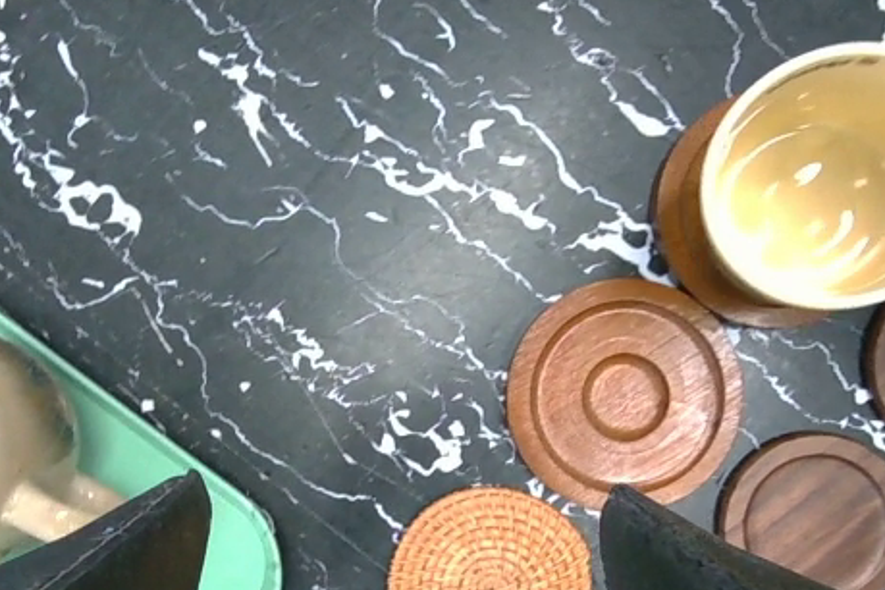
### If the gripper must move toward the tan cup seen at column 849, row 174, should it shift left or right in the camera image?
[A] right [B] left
A

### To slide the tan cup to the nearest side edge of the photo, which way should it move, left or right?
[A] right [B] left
A

